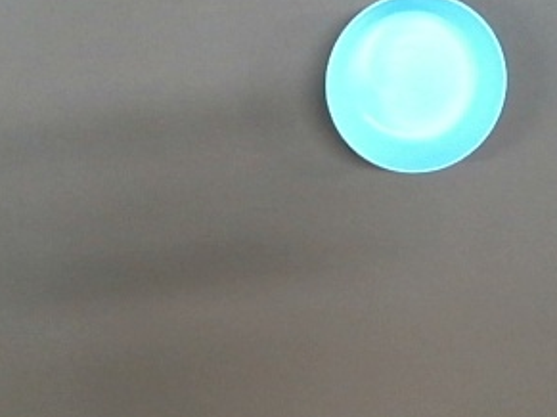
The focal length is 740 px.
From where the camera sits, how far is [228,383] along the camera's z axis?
2.045ft

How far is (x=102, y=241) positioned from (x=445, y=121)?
0.928ft

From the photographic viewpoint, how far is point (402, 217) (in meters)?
0.564

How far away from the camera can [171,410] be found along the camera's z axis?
63.7 centimetres

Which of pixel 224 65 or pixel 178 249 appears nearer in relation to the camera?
pixel 224 65

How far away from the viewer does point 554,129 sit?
0.531m

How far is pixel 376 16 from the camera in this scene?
51.5 centimetres

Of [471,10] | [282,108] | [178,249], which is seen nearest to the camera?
[471,10]

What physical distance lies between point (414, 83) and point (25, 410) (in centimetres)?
43.3

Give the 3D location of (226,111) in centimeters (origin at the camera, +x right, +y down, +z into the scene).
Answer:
(-3.8, -7.1, 55.6)

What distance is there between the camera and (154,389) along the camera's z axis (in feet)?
2.075

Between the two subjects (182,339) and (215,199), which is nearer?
(215,199)

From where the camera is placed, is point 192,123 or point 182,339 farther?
point 182,339

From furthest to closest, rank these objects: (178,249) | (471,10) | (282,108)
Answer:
(178,249) → (282,108) → (471,10)

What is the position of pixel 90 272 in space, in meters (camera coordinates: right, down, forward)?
(-0.151, 0.052, 0.607)

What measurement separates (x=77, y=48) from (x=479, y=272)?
347 millimetres

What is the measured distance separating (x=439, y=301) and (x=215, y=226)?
186mm

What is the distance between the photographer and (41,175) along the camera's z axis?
1.927ft

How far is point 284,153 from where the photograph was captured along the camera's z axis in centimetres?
56.0

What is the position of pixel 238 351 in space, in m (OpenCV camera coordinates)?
(-0.033, 0.118, 0.613)

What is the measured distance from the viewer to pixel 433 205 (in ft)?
1.834

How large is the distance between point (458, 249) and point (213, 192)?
7.64 inches

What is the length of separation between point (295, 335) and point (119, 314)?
0.146 metres
